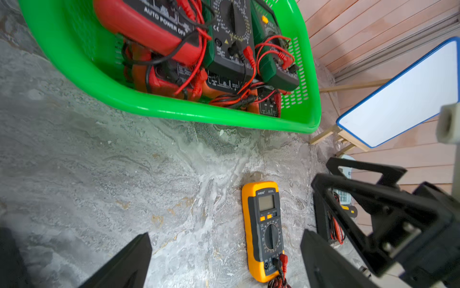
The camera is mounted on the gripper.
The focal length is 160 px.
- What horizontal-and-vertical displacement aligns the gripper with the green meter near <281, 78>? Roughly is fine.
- 0.08 meters right, then 0.06 meters up
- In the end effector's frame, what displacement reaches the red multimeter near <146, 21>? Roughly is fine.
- 0.06 meters left, then 0.11 meters up, then 0.08 meters forward
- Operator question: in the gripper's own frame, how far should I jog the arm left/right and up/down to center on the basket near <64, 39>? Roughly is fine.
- 0.10 meters left, then 0.10 meters up
